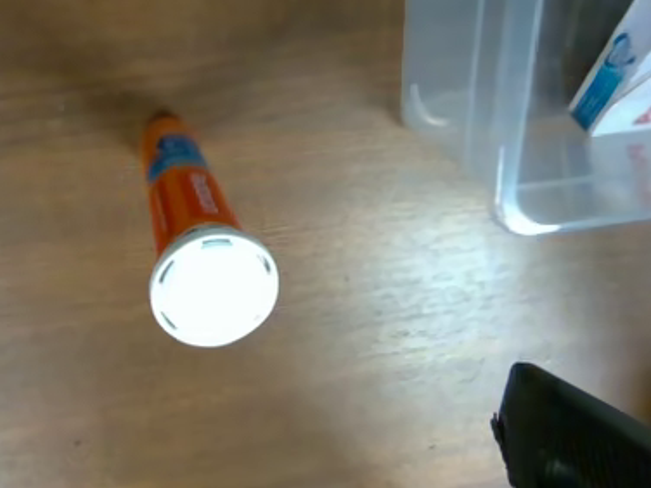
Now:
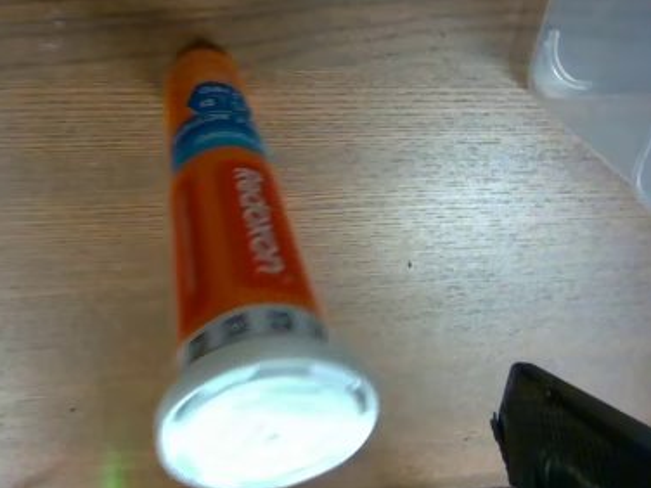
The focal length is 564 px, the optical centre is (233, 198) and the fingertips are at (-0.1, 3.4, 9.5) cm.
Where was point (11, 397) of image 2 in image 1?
[24, 433]
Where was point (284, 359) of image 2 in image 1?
[216, 235]
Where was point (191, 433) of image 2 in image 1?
[170, 288]
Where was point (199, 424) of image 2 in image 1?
[175, 282]
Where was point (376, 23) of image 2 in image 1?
[287, 89]
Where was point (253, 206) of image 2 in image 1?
[201, 188]
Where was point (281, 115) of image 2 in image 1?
[227, 163]
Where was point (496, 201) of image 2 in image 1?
[404, 218]
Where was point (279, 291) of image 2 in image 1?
[217, 218]
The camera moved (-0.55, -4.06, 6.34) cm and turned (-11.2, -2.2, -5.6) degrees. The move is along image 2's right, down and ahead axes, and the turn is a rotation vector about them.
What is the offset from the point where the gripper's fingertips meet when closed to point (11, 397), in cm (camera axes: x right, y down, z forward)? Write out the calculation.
Match in image 1: (24, 433)
Lens distortion: small
With the camera's turn undone = (24, 433) rotated by (11.2, 2.2, 5.6) degrees = (44, 291)
Parallax in y = 291 - 397 = -106 px
Pixels from centre = 291 - 198 = 93 px
Depth = (focal length * move down - pixels from centre * move ahead) / parallax = (564 * (-4.06) - 93 * 6.34) / (-106) = (-2289.84 - 589.62) / (-106) = -2879.46 / (-106) = 27.2 cm
Right of the camera = (x - centre x) * depth / focal length = (11 - 233) * 27.2 / 564 = -10.7 cm
Down from the camera = (y - centre y) * depth / focal length = (397 - 198) * 27.2 / 564 = 9.6 cm
Offset = (right, down, depth) - fingertips = (-10.7, 9.6, 27.2) - (-0.1, 3.4, 9.5) = (-10.6, 6.2, 17.7) cm
Would closing now pinch that exact spot? no
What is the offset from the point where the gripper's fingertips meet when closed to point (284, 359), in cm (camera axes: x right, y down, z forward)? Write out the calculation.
Match in image 1: (216, 235)
Lens distortion: small
With the camera's turn undone = (216, 235) rotated by (11.2, 2.2, 5.6) degrees = (240, 124)
Parallax in y = 124 - 359 = -235 px
Pixels from centre = 124 - 198 = -74 px
Depth = (focal length * move down - pixels from centre * move ahead) / parallax = (564 * (-4.06) - (-74) * 6.34) / (-235) = (-2289.84 - (-469.16)) / (-235) = -1820.68 / (-235) = 7.7 cm
Right of the camera = (x - centre x) * depth / focal length = (284 - 233) * 7.7 / 564 = 0.7 cm
Down from the camera = (y - centre y) * depth / focal length = (359 - 198) * 7.7 / 564 = 2.2 cm
Offset = (right, down, depth) - fingertips = (0.7, 2.2, 7.7) - (-0.1, 3.4, 9.5) = (0.8, -1.2, -1.8) cm
Would closing now pinch that exact spot? no
